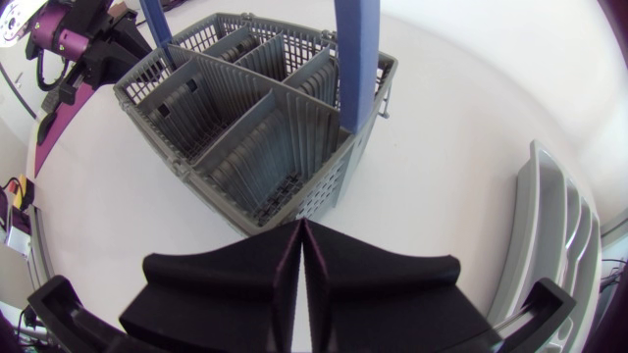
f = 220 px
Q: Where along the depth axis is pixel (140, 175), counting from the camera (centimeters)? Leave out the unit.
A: 23.6
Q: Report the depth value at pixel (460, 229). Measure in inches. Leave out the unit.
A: 7.5
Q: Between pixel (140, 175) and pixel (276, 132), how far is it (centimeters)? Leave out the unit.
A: 21.2
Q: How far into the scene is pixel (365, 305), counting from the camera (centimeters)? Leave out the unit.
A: 3.8
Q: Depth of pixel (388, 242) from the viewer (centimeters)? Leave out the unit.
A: 19.1
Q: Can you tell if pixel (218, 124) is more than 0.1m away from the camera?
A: Yep.
